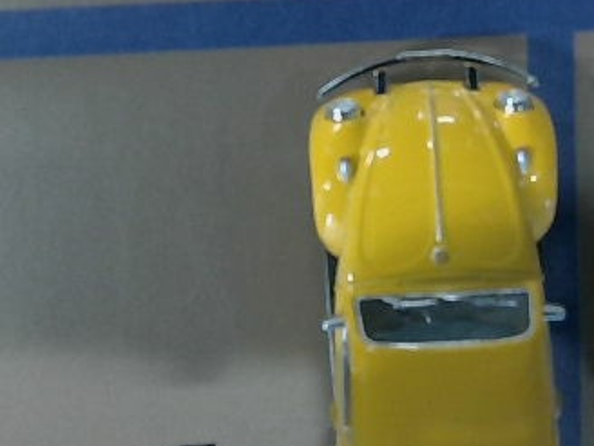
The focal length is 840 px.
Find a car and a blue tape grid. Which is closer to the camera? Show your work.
Car: pixel (431, 142), depth ~ 15.6 cm
Blue tape grid: pixel (547, 9), depth ~ 18.0 cm
Depths: 15.6 < 18.0
Closer to the camera: car
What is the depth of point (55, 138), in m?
0.183
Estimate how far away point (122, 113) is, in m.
0.182
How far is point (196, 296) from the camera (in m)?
0.188
